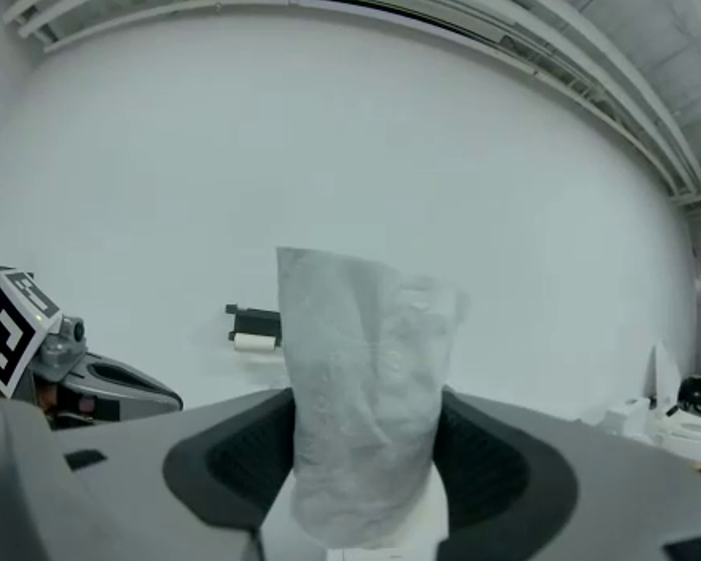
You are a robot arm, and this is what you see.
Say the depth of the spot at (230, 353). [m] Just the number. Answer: 0.644
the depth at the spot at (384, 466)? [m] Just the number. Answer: 0.089
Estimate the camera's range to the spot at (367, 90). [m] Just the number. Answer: 0.792
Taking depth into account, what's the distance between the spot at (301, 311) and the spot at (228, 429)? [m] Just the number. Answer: 0.051
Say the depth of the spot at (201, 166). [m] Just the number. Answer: 0.675
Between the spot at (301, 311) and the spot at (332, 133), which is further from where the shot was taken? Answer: spot at (332, 133)
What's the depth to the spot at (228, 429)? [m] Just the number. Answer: 0.068
